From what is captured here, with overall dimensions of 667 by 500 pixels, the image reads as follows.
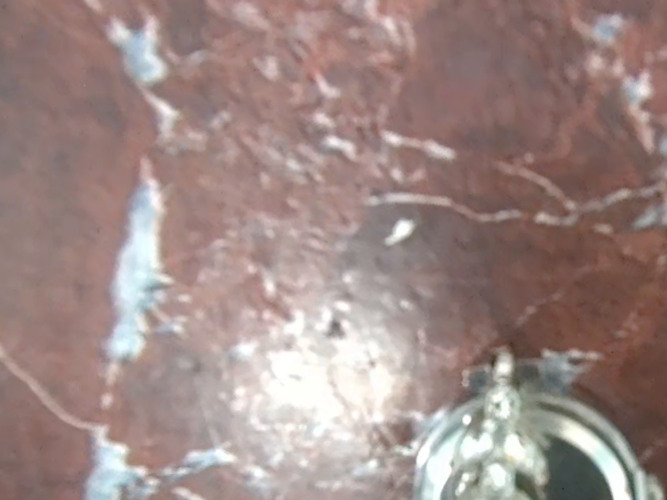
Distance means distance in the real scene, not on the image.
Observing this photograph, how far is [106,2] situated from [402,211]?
3.4 cm

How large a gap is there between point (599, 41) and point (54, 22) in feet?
0.180

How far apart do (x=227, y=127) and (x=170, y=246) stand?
0.57 inches

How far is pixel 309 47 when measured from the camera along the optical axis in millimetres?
74

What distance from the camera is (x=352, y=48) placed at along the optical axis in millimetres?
73

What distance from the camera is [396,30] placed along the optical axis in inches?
2.80

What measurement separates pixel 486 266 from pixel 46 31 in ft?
0.162

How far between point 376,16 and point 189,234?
31mm

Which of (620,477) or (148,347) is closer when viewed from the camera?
(620,477)

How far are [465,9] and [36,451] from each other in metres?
0.074

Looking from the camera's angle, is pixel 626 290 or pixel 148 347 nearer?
pixel 626 290

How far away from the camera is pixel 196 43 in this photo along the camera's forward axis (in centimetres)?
7.9

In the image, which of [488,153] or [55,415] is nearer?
[488,153]

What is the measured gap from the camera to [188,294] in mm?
86

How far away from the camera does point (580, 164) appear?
67mm

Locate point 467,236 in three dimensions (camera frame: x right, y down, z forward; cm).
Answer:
(1.5, -0.1, 7.3)

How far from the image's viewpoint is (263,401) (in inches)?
3.38

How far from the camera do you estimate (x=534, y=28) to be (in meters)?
0.066

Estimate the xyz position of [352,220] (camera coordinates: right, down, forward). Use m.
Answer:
(0.003, -0.003, 0.077)

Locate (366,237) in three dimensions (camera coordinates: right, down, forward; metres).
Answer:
(0.004, -0.001, 0.077)

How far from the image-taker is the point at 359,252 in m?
0.077
